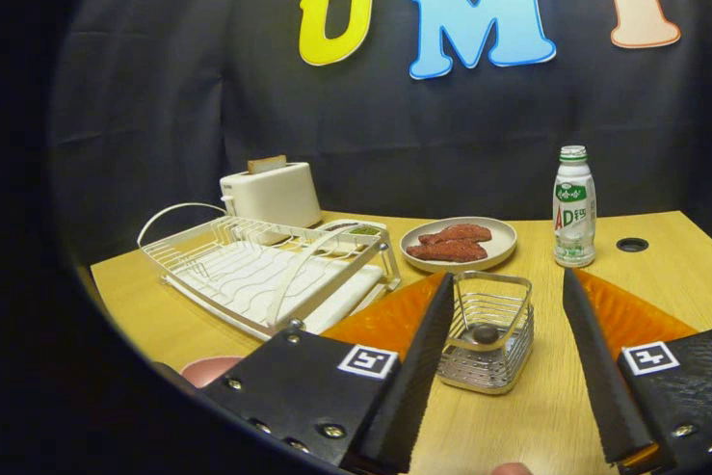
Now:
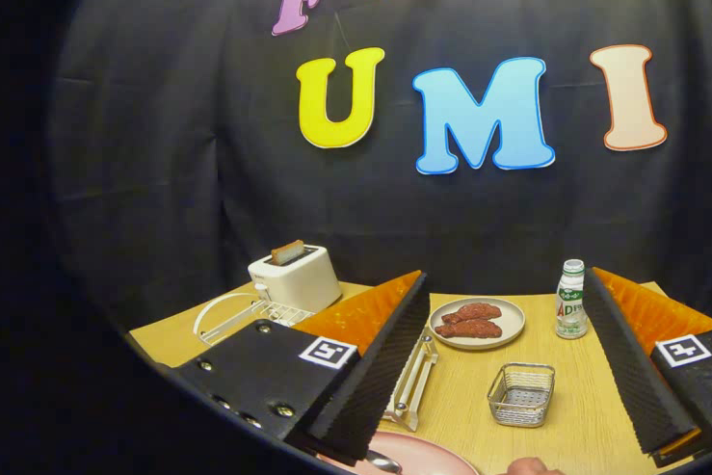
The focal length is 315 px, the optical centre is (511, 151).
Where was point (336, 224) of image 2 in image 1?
[326, 141]
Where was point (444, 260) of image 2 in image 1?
[436, 174]
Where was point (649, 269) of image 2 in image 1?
[673, 192]
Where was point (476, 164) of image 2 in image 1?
[471, 63]
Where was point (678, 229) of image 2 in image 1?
[703, 146]
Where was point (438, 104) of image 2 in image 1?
[434, 10]
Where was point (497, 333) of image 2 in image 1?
[480, 256]
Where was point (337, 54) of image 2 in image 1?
out of view
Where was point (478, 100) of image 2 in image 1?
[474, 2]
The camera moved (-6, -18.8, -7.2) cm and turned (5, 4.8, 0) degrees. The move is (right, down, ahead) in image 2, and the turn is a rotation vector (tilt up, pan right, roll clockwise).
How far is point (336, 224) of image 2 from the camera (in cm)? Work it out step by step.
Match in image 1: (326, 141)
Lens distortion: too large to triangulate
Depth ≈ 75.2 cm
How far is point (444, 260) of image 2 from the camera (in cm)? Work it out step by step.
Match in image 1: (436, 174)
Lens distortion: too large to triangulate
Depth ≈ 74.2 cm
